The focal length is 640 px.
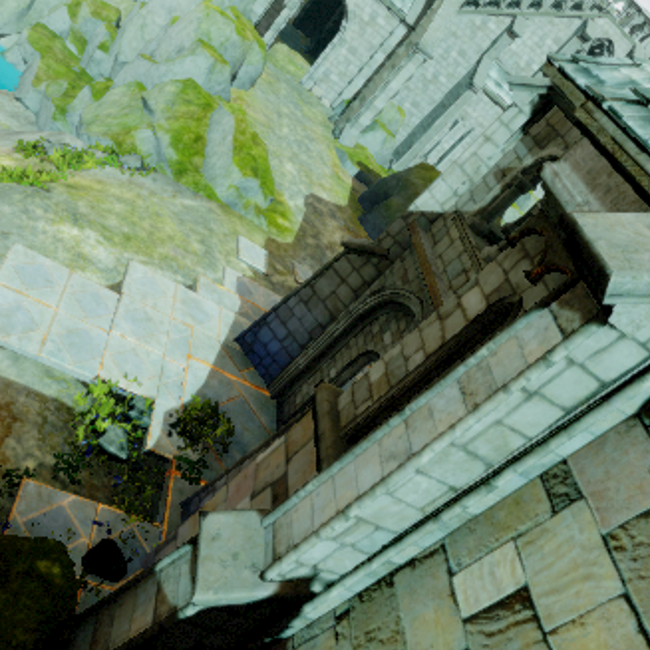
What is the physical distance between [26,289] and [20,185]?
11.4 feet

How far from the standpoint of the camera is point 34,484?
30.3 feet

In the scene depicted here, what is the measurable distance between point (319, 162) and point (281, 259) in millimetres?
9400

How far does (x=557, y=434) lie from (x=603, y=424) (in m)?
0.31

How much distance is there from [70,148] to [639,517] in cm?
1632

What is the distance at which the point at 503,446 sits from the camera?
186 inches

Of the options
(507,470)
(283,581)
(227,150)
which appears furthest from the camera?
(227,150)

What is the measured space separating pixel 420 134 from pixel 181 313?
82.8ft

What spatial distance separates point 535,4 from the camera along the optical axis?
32301 mm

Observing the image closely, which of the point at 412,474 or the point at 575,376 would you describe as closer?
the point at 575,376

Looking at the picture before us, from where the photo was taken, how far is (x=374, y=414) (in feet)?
22.6

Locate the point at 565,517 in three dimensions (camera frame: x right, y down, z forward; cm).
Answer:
(165, 130, 452)

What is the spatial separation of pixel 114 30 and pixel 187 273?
19151 mm

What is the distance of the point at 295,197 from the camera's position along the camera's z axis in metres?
22.5

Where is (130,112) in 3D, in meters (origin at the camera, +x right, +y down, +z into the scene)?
(-6.56, -7.20, 20.74)

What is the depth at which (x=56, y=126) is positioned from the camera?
23679 millimetres

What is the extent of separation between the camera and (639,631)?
12.6 ft

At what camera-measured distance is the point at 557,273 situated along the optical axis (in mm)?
5588

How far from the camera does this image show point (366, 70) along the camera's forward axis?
31808 millimetres

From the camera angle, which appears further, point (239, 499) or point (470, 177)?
point (470, 177)

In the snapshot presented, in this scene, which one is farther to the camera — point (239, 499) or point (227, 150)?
point (227, 150)

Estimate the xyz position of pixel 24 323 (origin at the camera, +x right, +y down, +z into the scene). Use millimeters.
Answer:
(-5141, -75, 10868)

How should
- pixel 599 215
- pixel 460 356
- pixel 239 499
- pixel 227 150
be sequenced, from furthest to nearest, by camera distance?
pixel 227 150 > pixel 239 499 > pixel 460 356 > pixel 599 215
